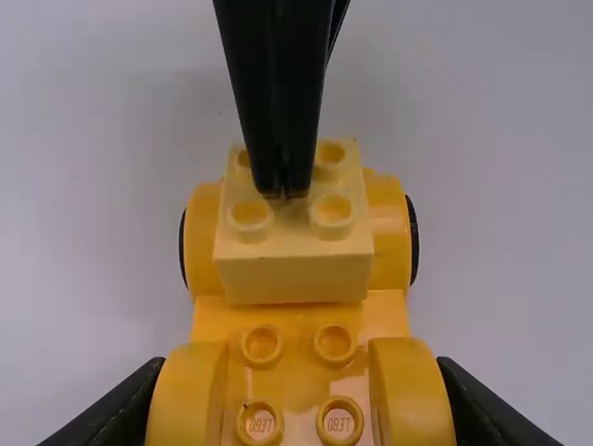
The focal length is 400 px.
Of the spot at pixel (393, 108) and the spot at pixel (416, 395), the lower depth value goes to the spot at pixel (416, 395).
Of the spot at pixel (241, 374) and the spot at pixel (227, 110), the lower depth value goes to the spot at pixel (241, 374).
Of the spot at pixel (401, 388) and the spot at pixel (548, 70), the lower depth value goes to the spot at pixel (401, 388).
